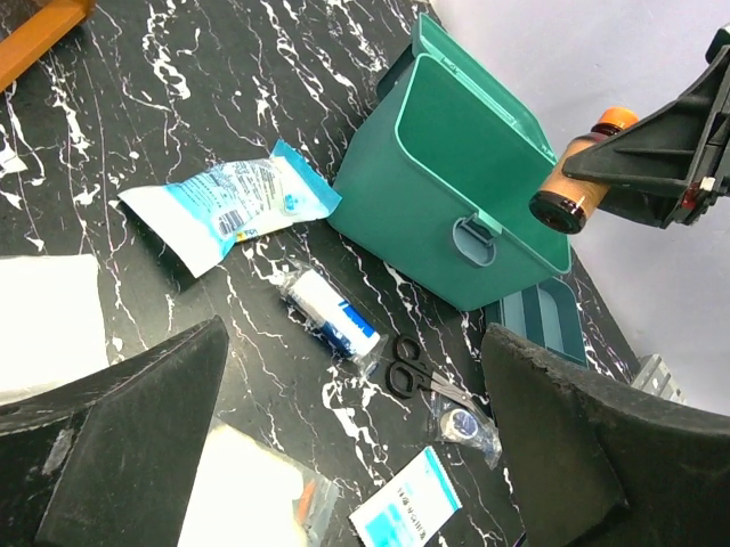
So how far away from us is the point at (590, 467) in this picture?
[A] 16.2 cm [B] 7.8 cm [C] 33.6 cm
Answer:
B
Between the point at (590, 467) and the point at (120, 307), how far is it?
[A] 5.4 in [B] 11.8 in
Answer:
B
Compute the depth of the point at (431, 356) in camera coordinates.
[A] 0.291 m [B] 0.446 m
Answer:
B
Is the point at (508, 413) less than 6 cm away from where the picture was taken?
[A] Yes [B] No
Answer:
B
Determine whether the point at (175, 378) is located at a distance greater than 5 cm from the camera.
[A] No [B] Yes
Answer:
B
